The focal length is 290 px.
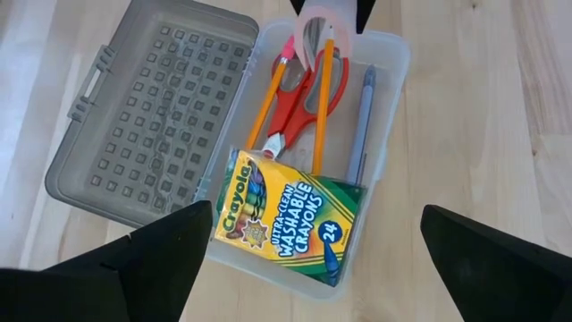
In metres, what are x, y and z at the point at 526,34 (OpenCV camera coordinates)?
(0.213, -0.115, 0.255)

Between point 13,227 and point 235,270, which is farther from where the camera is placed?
point 13,227

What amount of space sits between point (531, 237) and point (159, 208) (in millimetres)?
313

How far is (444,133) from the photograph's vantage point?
247 millimetres

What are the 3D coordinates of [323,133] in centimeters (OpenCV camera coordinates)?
(3.1, -2.6, 25.3)

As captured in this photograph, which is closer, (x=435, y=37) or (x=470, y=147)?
(x=470, y=147)

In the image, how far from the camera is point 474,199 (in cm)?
23.1

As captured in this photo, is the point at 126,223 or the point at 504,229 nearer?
the point at 504,229

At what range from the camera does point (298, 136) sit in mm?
267

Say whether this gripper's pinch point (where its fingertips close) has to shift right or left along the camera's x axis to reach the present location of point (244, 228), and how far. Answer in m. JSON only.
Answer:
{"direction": "left", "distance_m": 0.043}

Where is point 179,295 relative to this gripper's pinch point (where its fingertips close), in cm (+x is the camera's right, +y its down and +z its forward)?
(-4.1, 1.9, -2.7)

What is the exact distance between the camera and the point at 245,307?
24.3 cm

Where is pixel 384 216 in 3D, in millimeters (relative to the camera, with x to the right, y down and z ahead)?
(80, 44, 240)

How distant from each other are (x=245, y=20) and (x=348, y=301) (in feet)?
0.885

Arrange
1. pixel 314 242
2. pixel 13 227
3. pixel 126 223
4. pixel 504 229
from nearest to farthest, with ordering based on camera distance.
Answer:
pixel 314 242 < pixel 504 229 < pixel 126 223 < pixel 13 227

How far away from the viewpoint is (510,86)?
0.811 feet

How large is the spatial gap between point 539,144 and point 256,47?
253mm

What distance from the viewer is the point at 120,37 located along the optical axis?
292 mm

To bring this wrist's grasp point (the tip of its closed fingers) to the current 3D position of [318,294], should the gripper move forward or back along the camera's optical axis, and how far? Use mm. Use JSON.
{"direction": "forward", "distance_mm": 92}

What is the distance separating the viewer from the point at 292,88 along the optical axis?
27.2 centimetres

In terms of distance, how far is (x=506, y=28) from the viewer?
0.853 ft

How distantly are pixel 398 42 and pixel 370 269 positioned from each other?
18.6 cm

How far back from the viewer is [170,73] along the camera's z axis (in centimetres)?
30.8

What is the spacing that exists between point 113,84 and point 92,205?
0.408 ft

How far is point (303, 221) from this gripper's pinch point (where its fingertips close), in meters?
0.095

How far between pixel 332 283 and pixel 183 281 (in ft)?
0.446

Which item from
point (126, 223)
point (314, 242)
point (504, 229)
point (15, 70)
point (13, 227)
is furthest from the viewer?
point (15, 70)
